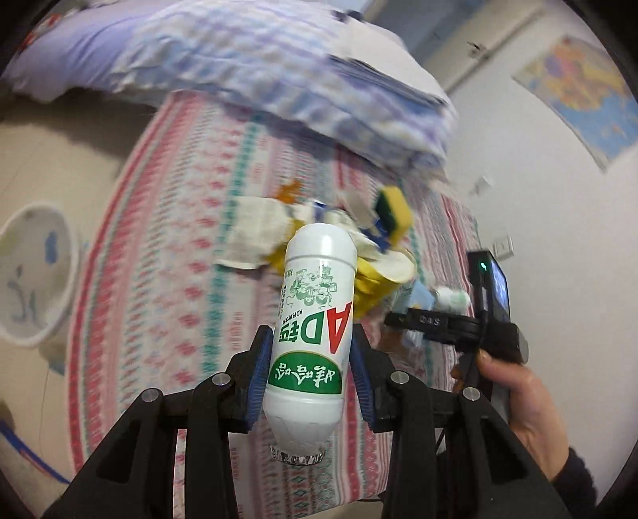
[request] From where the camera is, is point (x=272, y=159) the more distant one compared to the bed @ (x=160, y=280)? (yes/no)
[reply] Yes.
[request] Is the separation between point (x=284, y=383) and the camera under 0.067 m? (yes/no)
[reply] No.
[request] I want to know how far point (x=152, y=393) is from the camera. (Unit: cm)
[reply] 6.4 cm.
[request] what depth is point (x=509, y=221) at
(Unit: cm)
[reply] 76.9 cm.
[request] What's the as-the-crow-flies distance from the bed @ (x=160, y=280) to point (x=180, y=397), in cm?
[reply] 19.1 cm.
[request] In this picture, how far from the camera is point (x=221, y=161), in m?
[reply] 0.304 m.
